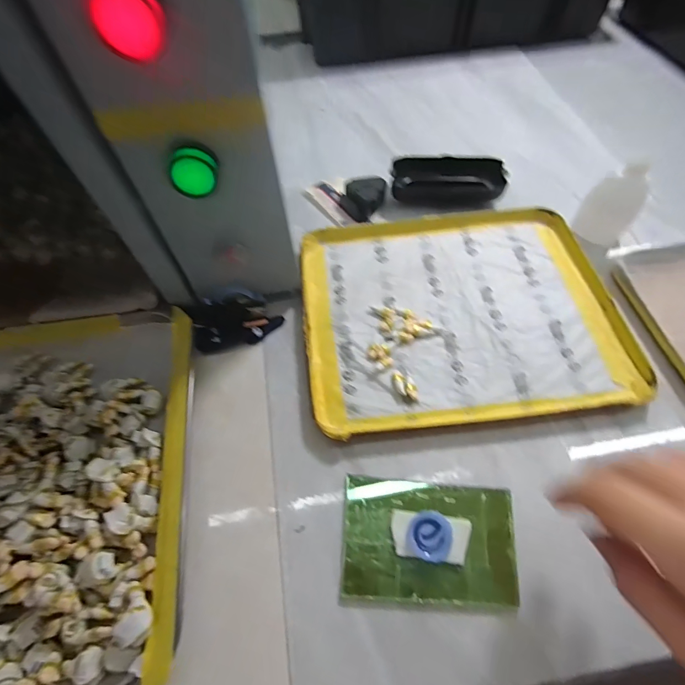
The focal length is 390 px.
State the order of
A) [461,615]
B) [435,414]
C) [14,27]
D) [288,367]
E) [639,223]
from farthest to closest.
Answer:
[639,223] > [288,367] > [435,414] > [461,615] > [14,27]

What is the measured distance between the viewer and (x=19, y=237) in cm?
34.8

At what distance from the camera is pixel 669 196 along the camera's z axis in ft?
1.235

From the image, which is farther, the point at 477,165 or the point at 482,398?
the point at 477,165

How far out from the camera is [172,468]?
251 millimetres

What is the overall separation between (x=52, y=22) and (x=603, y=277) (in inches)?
15.30

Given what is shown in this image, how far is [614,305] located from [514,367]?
4.04 inches

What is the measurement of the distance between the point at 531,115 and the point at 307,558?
1.738 feet

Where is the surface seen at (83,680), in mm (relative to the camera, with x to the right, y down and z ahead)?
(-135, 177, 202)

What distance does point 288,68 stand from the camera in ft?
1.777

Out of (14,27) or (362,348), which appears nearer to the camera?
(14,27)

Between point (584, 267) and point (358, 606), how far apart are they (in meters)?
0.313

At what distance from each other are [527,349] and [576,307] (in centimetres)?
6.1

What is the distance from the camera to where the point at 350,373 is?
0.303 m

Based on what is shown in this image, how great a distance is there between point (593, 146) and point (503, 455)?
378 millimetres

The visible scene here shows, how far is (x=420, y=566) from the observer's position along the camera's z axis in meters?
0.232

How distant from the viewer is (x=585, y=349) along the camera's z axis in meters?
0.300

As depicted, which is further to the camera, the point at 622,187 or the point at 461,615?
the point at 622,187

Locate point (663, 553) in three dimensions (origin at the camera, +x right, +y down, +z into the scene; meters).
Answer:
(0.115, 0.076, 0.140)

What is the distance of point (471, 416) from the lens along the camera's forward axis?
277 millimetres

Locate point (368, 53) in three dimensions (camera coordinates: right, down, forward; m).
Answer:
(0.037, -0.405, 0.540)

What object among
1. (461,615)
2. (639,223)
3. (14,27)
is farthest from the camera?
(639,223)

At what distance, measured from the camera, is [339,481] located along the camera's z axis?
26.1 centimetres
